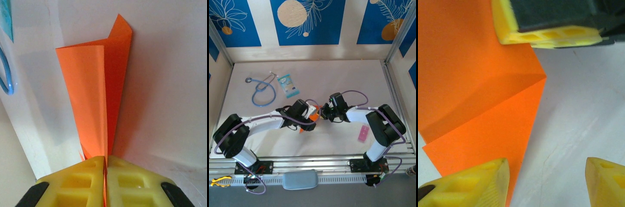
**Find the depth of the folded paper at [471, 86]. In cm, please.**
It's 11.2cm away.

**up/down in my cam frame to face the folded paper at [471, 86]**
Go up.

**Looking at the image, how far left or right of the fingertips is the folded paper at [471, 86] in cm?**
About 5.0cm to the left, I think.

